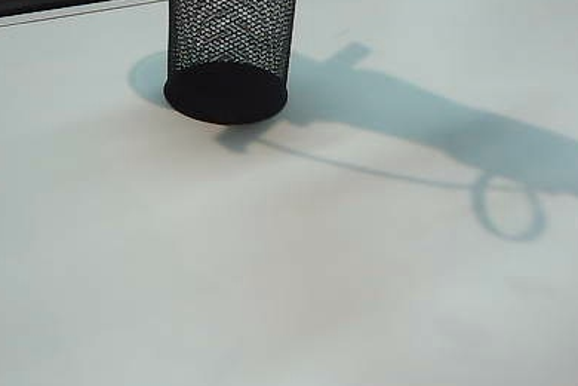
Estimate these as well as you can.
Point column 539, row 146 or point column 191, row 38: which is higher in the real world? point column 191, row 38
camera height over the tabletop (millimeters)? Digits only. 219
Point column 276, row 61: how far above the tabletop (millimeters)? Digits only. 37
